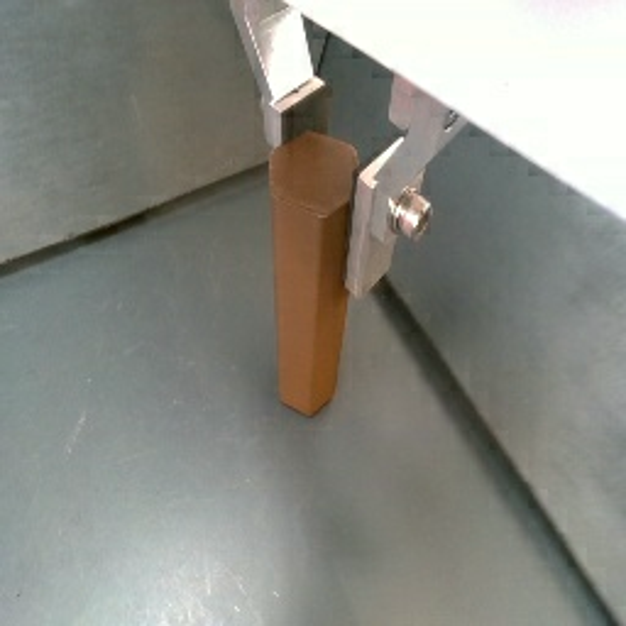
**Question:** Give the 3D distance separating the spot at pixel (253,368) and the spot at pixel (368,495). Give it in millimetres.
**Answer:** It's about 77mm.

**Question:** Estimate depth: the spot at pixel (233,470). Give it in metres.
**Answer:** Roughly 0.181m from the viewpoint.

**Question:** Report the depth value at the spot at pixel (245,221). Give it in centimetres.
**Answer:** It's roughly 25.6cm from the lens.

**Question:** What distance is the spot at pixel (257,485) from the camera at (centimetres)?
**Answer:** Somewhere near 18.0cm.

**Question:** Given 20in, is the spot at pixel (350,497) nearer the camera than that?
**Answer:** yes

